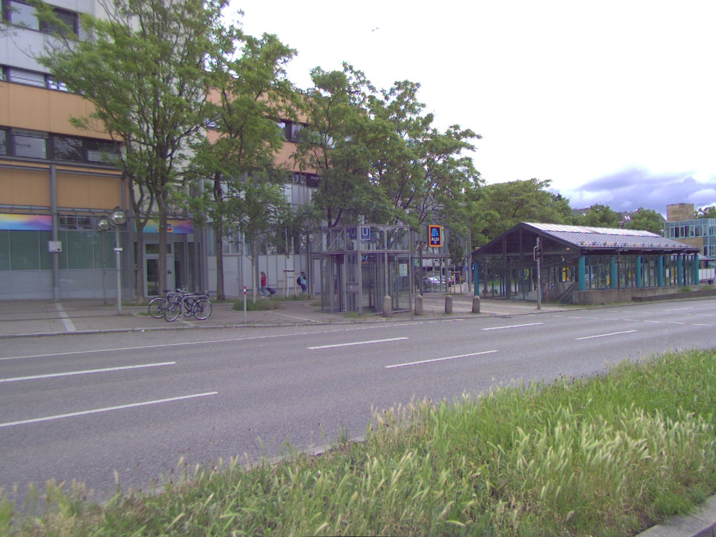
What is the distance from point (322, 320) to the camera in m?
15.5

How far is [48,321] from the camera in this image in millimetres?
14248

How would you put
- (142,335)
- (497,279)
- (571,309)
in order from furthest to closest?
(497,279) → (571,309) → (142,335)

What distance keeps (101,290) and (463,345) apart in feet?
73.6

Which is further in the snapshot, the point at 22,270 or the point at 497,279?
the point at 497,279

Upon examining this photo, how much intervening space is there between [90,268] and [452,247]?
24849mm

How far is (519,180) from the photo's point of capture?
3630 cm

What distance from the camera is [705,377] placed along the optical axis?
4775 millimetres

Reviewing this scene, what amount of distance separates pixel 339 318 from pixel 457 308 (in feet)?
19.4

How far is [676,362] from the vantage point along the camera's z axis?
5861 millimetres

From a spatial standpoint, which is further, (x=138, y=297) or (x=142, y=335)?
(x=138, y=297)

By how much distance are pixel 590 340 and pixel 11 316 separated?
18.1 metres

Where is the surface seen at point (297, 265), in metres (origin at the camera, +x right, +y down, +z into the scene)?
(-4.23, -0.23, 30.85)

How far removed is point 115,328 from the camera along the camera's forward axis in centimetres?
1334

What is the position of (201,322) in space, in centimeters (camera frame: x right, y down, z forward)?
(-513, 171, 1444)

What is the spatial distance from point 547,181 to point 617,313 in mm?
24607

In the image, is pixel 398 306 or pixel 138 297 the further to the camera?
pixel 138 297

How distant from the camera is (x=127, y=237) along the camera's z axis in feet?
75.8

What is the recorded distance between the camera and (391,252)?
62.3ft

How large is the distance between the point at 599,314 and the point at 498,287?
14.2m

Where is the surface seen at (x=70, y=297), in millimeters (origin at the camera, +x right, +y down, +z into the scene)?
(-14567, 1435, 22228)

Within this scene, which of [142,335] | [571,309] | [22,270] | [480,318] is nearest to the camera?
[142,335]

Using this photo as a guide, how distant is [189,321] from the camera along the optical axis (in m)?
14.8
